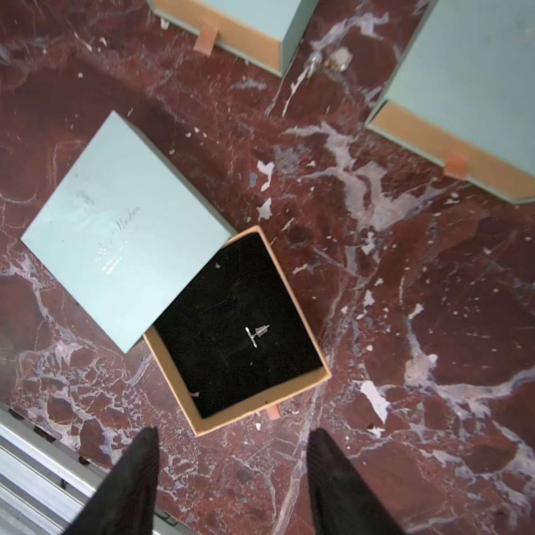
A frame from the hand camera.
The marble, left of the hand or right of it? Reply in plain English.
To grasp the marble, the jaws have to slide right.
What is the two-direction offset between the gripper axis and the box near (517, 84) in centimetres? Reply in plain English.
Aiming the tool tip at the box near (517, 84) without moving forward requires 13 centimeters right and 10 centimeters up.
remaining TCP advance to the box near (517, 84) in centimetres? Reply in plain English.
Moving straight along its axis, the tool tip reaches the level of the box near (517, 84) after 9 centimeters.
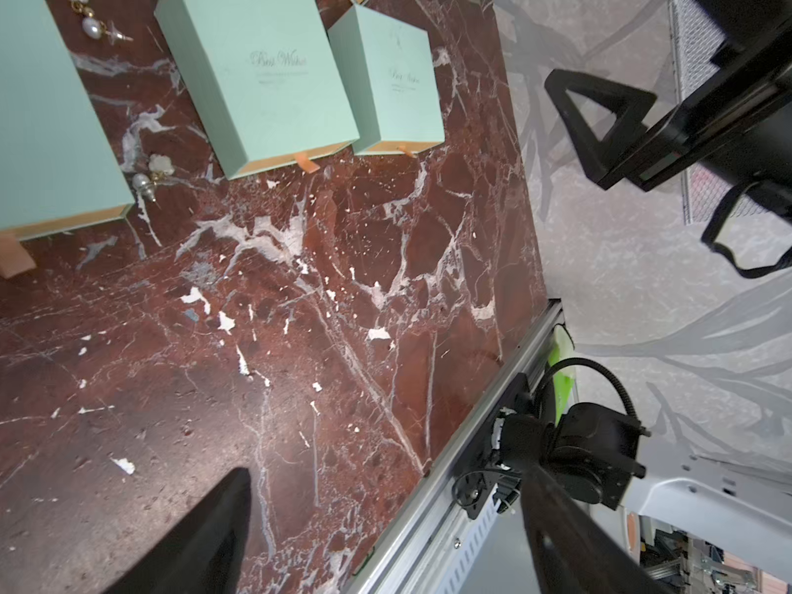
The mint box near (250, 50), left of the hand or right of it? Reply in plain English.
To grasp the mint box near (250, 50), the jaws have to slide left.
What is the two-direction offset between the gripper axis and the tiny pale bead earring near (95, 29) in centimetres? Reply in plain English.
Aiming the tool tip at the tiny pale bead earring near (95, 29) without moving forward requires 14 centimeters left and 12 centimeters up.
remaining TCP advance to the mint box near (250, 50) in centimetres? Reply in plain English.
Moving straight along its axis, the tool tip reaches the level of the mint box near (250, 50) after 17 centimeters.
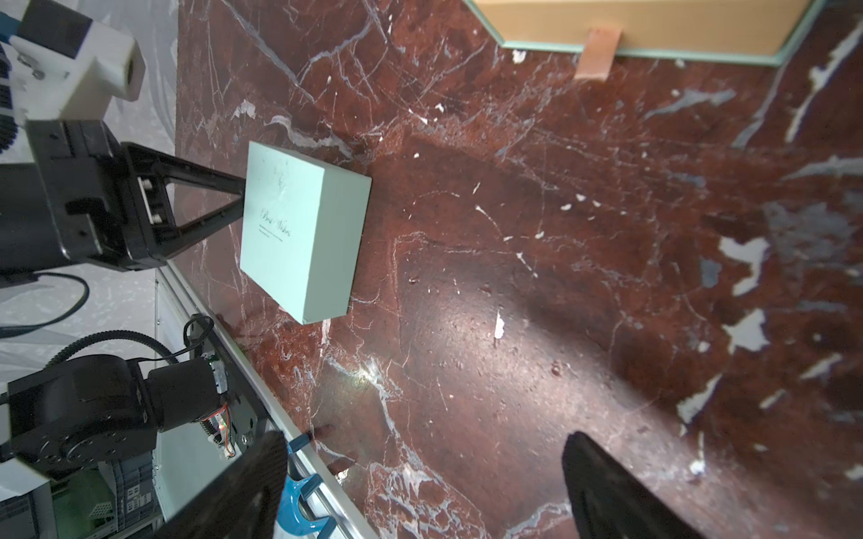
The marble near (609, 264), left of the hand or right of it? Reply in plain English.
To grasp the marble near (609, 264), the jaws have to slide right.
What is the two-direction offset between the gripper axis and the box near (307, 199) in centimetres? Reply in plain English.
Aiming the tool tip at the box near (307, 199) without moving forward requires 7 centimeters left and 4 centimeters up.
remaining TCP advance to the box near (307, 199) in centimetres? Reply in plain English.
Moving straight along its axis, the tool tip reaches the level of the box near (307, 199) after 11 centimeters.
